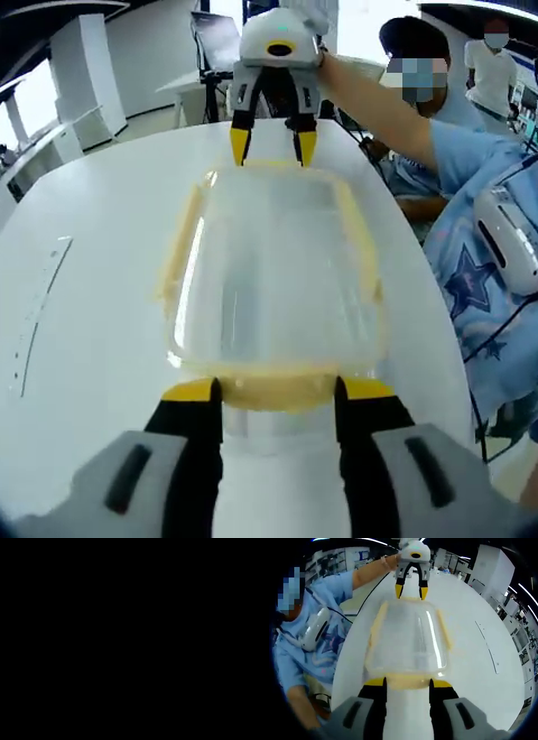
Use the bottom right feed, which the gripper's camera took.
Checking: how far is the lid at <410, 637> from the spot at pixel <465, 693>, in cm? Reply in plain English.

Going straight from the lid at <410, 637> to the spot at pixel <465, 693> covers 21.9 cm.

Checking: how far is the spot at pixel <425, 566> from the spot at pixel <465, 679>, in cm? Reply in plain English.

Going straight from the spot at pixel <425, 566> to the spot at pixel <465, 679> covers 34.5 cm.

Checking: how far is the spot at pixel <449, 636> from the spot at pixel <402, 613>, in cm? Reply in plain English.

Going straight from the spot at pixel <449, 636> to the spot at pixel <402, 613> covers 17.5 cm.

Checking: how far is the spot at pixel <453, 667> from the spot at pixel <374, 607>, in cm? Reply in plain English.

Going straight from the spot at pixel <453, 667> to the spot at pixel <374, 607> covers 35.3 cm.

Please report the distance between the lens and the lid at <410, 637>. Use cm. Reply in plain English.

Measured from the camera, the lid at <410, 637> is 21.4 cm away.

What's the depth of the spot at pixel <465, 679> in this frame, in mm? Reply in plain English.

Along the camera's viewing axis, the spot at pixel <465, 679> is 195 mm out.

